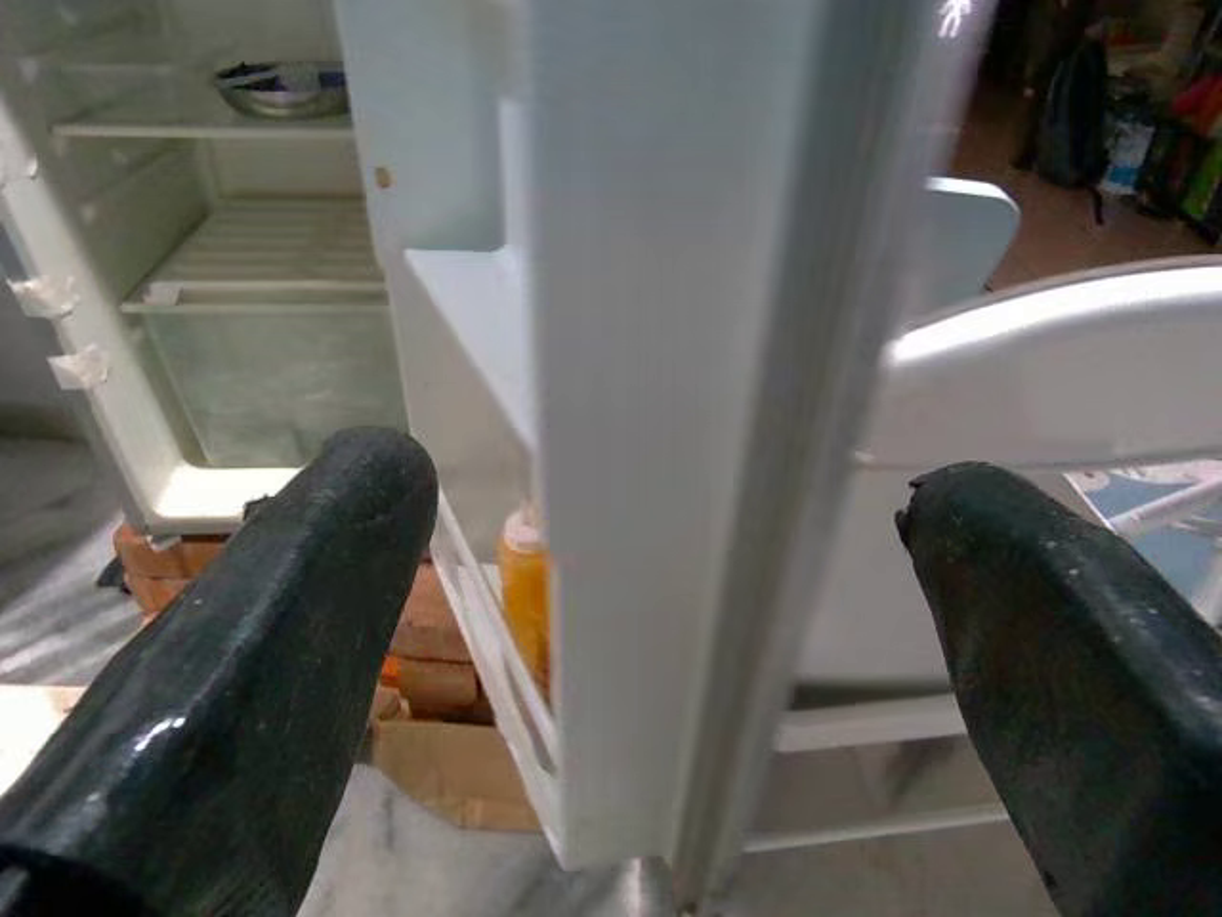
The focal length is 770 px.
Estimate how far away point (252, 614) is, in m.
0.062
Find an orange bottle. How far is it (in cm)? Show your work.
Location: (524, 553)
Endpoints: (524, 503), (524, 661)
Span in pixels = 661 − 503 = 158 px
Physical span ≈ 11.5 cm
Distance from the camera = focal length × physical span / span in pixels = 770 × 11.5 / 158 = 56.0 cm
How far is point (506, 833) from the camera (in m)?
0.838
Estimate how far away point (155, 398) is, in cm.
85.3
